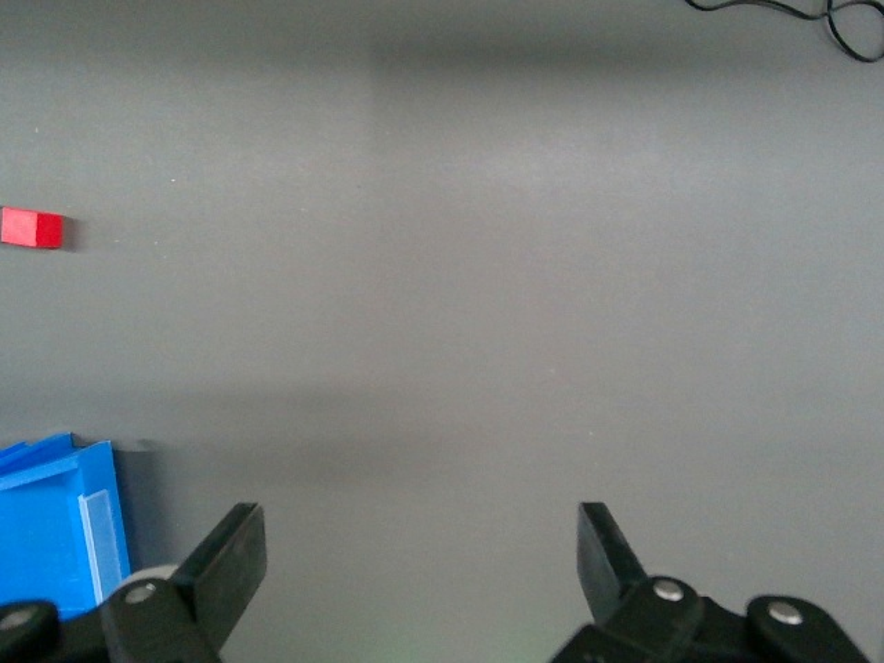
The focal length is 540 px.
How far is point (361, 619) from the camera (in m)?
0.651
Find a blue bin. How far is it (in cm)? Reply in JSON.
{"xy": [57, 533], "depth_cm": 61.6}
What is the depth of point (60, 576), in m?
0.626
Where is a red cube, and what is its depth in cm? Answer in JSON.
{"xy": [32, 228], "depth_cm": 53.9}
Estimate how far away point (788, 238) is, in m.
0.565
